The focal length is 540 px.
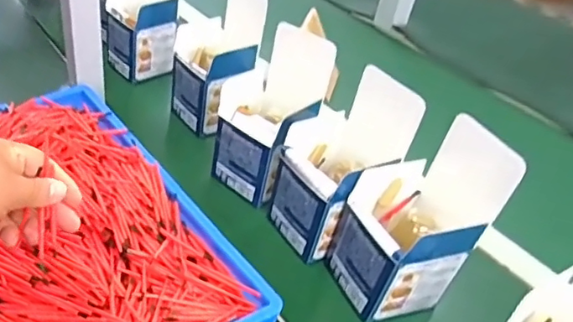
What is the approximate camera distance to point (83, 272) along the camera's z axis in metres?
0.474

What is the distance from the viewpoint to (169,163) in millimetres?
739

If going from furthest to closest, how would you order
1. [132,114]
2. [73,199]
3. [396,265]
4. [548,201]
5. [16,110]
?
[548,201] → [132,114] → [16,110] → [396,265] → [73,199]

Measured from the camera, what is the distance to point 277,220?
626mm

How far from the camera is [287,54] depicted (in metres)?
0.645

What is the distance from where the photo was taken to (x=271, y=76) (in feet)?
2.180

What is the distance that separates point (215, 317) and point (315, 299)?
0.170m

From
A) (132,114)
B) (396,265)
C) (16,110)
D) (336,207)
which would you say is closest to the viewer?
(396,265)

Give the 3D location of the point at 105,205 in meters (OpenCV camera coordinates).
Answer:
(-0.183, 0.044, 0.522)

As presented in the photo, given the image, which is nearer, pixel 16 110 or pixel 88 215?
pixel 88 215

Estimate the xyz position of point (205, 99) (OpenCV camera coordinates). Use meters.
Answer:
(-0.109, -0.081, 0.712)

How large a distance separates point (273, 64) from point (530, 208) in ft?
1.621

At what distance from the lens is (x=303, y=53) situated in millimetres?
636

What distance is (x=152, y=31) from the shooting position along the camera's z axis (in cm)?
80.5

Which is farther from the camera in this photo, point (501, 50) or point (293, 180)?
point (501, 50)

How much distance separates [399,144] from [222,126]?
7.74 inches

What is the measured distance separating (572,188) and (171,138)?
572 millimetres

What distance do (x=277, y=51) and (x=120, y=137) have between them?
209 millimetres

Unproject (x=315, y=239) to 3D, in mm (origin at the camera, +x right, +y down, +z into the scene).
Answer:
(27, 82, 579)

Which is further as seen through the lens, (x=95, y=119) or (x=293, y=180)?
(x=95, y=119)

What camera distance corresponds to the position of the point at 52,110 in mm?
631

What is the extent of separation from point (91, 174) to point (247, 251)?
208 millimetres

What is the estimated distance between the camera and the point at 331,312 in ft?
2.008
